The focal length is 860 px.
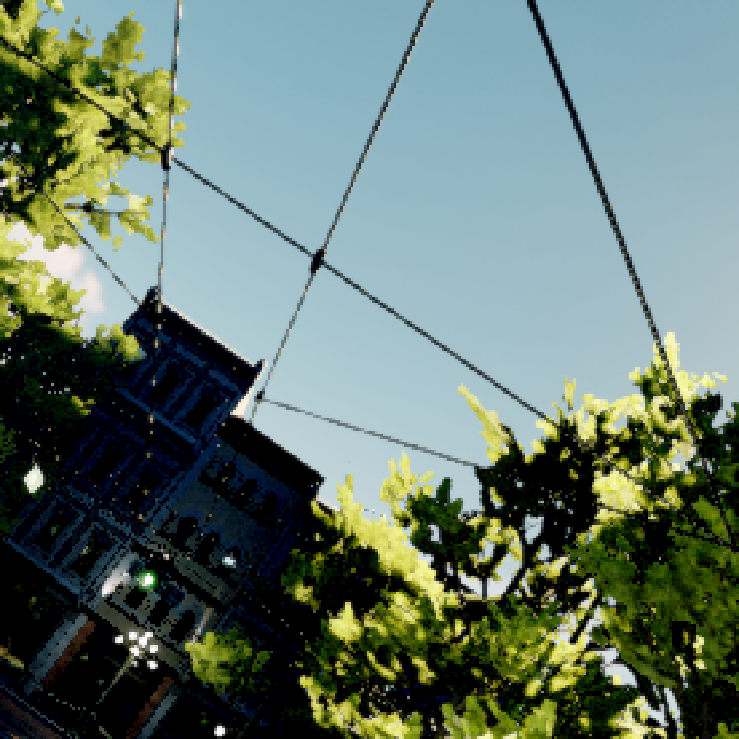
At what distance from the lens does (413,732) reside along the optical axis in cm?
1219

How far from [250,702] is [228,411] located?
34.8 feet

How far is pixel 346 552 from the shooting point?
83.8 ft

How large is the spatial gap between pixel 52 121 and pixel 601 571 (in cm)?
976

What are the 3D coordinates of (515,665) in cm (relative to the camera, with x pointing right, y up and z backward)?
(204, -434, -1229)

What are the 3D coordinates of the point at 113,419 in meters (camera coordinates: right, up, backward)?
(-9.60, -1.99, -30.81)

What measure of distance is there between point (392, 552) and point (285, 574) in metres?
5.20

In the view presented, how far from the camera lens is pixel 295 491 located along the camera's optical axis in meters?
31.5

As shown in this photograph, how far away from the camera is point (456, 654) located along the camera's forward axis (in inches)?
484

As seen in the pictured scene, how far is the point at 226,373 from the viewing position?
1273 inches

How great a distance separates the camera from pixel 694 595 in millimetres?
7792

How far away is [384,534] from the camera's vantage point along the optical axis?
23.8 m

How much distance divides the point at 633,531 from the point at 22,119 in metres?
9.85

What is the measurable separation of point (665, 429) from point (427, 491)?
544 cm

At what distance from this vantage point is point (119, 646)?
27642 mm

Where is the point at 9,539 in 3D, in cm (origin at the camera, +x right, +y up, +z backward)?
(-1252, -597, -2781)

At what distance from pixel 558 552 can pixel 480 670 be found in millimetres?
3772

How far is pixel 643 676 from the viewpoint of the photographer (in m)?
8.83
